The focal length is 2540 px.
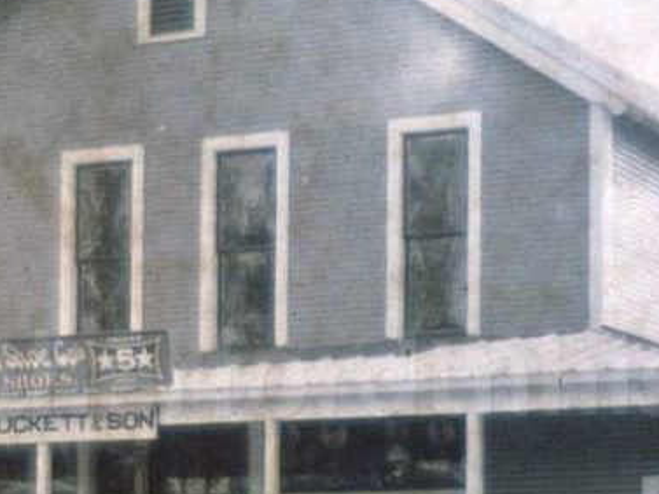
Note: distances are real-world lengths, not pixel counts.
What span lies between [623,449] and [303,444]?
225cm

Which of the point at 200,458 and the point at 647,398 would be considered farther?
the point at 200,458

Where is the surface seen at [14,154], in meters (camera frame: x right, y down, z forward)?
(-2.23, -0.65, 18.01)

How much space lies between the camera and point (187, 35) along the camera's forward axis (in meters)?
17.5

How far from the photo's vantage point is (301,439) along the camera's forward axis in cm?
1752

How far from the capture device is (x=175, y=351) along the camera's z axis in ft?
56.6

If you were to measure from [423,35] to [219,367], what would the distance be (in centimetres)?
255

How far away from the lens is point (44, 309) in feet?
57.8

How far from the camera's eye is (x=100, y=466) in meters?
17.9

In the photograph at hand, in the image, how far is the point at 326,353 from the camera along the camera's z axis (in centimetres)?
1663

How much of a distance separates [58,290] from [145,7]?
6.73 feet

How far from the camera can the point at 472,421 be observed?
15.3 m

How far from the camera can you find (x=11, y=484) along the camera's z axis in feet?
58.6

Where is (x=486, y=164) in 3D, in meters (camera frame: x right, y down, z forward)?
(1.03, -0.53, 16.59)

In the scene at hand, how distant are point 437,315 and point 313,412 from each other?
122 cm

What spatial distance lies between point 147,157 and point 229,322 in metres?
1.31

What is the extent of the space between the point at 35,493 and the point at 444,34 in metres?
4.24

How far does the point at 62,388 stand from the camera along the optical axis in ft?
53.0

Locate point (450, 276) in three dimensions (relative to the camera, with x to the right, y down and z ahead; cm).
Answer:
(80, 20, 1673)
